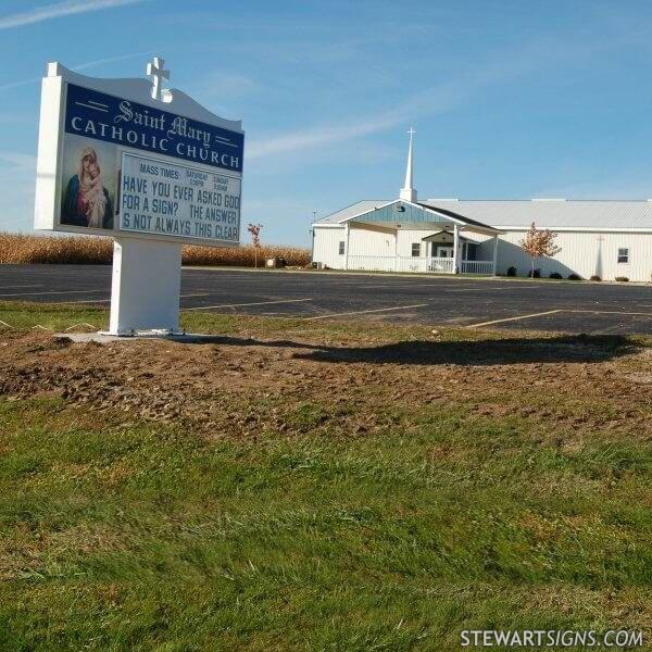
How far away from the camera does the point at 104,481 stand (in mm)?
5691

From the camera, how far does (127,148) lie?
9586 millimetres

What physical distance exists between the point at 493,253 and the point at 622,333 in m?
45.7

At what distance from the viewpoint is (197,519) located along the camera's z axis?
5.01 metres

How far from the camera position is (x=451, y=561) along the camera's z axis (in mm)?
4441

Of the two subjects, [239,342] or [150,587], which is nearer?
[150,587]

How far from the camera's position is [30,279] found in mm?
26219

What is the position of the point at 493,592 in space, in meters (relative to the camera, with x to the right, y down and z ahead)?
(0.69, 1.10, 4.11)

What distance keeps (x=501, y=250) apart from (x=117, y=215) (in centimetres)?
5301

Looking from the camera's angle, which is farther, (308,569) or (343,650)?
(308,569)

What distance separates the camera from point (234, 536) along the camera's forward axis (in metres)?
4.76

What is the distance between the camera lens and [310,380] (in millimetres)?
7797

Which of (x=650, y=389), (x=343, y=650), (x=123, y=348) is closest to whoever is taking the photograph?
(x=343, y=650)

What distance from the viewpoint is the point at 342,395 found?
24.1ft

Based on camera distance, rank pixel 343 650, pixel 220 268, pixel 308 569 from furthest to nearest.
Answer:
pixel 220 268 → pixel 308 569 → pixel 343 650

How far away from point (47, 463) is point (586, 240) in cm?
5563

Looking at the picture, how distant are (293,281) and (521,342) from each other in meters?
20.8

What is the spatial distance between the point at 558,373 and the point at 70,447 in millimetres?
4164

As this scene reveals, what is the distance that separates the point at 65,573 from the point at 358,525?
141 centimetres

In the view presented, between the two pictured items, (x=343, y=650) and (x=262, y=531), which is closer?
(x=343, y=650)

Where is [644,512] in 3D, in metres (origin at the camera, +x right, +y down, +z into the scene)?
(1.62, 0.95, 5.05)

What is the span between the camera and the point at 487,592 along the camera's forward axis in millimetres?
4102

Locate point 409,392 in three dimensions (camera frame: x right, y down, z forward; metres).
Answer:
(0.62, 0.50, 7.45)
